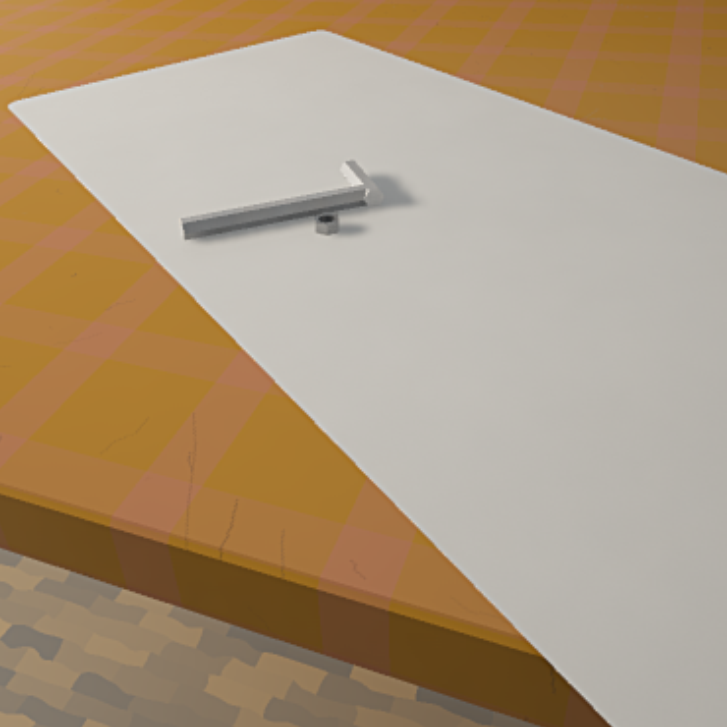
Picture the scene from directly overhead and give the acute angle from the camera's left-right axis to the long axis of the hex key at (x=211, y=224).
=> About 19 deg
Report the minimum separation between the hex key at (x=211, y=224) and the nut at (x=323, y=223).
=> About 0.3 in
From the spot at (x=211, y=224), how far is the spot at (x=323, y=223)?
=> About 1.8 in
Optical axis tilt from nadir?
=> About 52 deg
